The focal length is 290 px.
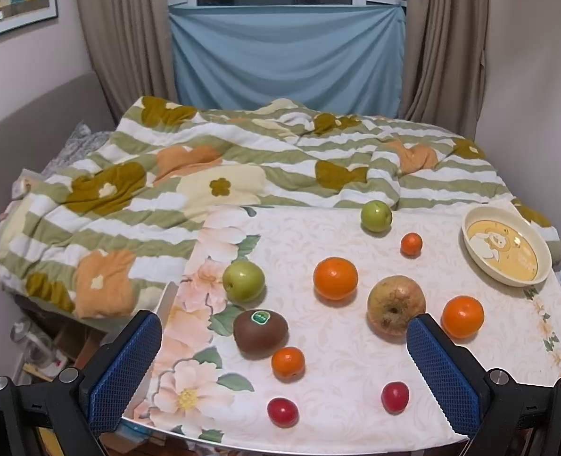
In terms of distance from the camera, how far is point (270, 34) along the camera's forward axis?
1.322 meters

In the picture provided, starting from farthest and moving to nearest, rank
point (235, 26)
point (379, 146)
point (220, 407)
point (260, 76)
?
point (260, 76)
point (235, 26)
point (379, 146)
point (220, 407)

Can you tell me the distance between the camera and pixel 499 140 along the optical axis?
106.0cm

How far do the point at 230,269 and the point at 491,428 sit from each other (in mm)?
341

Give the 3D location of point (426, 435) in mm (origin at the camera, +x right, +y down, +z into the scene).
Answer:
(157, 225, 224)

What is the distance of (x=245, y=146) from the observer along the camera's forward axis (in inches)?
40.99

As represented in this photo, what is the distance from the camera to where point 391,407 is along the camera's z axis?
0.812ft

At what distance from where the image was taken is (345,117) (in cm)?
133.9

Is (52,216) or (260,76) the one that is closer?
(52,216)

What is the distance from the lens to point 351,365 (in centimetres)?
30.5

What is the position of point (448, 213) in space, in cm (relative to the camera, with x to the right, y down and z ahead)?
(33.3, -2.9, 50.9)

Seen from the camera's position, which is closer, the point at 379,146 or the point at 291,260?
the point at 291,260

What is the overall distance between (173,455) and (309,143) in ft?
4.343

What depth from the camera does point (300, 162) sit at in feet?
3.096

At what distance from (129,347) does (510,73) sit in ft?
5.060

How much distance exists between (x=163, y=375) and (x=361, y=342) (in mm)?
246

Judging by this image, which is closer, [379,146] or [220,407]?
[220,407]

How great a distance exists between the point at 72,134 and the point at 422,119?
1.857m

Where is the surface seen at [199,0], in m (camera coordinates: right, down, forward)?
(-0.460, -1.272, 1.203)

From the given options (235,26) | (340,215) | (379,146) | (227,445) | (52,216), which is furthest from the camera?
(235,26)

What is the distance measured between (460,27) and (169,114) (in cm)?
147.7

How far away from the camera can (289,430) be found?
24.8cm

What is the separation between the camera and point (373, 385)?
0.927 feet
